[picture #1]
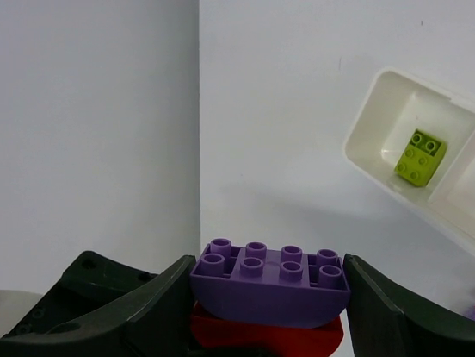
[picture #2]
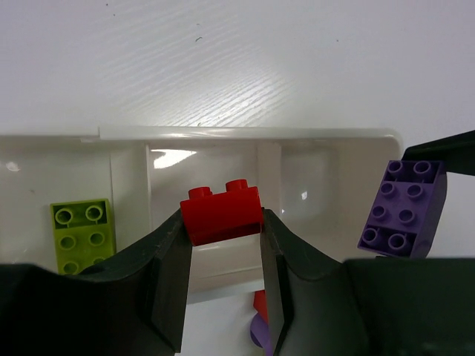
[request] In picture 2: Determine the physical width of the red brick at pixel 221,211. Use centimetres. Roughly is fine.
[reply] 2 cm
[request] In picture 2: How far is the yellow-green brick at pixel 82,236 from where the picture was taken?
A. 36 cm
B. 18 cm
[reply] B
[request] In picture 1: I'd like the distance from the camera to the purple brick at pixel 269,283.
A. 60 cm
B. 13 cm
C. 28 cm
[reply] B
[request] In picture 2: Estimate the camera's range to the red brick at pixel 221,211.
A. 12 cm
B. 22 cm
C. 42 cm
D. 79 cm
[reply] A
